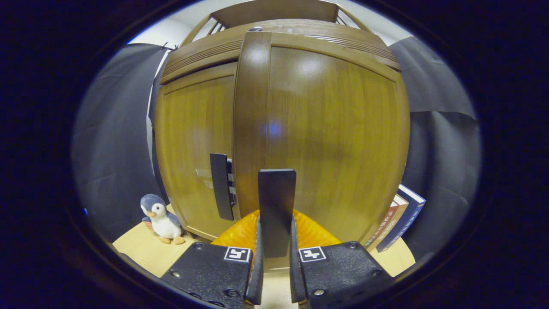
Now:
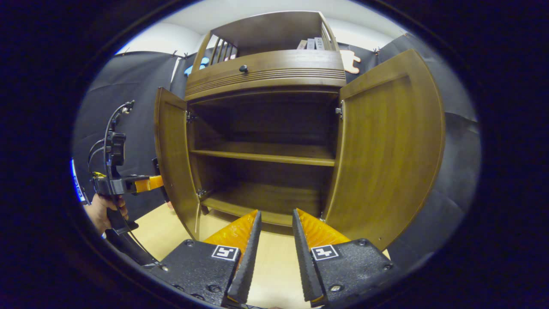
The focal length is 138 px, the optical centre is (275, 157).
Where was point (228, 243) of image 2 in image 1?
on the gripper
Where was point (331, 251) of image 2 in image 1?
on the gripper
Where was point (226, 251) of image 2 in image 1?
on the gripper
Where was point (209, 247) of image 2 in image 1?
on the gripper
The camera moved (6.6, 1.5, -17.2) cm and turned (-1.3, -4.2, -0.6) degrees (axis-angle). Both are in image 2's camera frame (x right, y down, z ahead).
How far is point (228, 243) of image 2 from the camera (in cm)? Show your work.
In image 1: it moves with the camera, so can't triangulate
Estimated depth: about 8.0 cm
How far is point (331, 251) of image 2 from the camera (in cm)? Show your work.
In image 1: it moves with the camera, so can't triangulate
Estimated depth: about 6.0 cm
